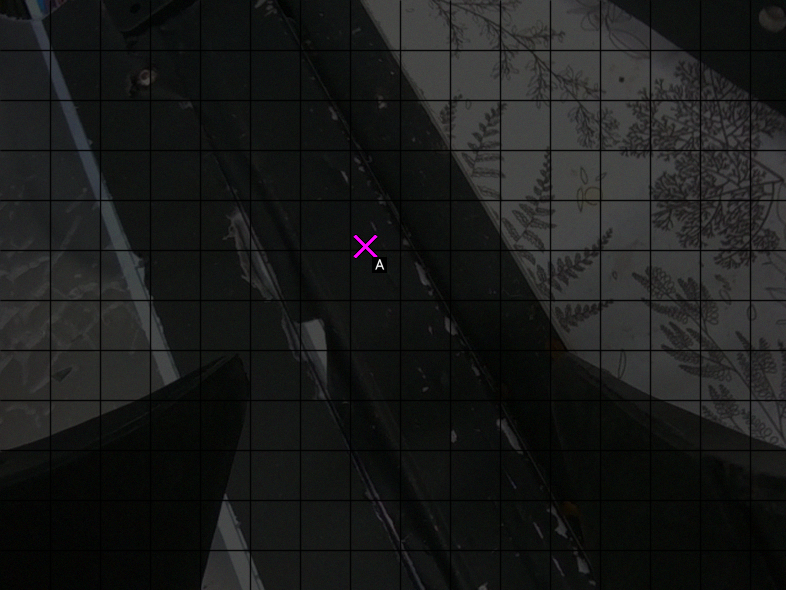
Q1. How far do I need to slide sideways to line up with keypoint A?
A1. Left: 0.6 inches.

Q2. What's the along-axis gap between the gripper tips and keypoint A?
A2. 3.3 inches.

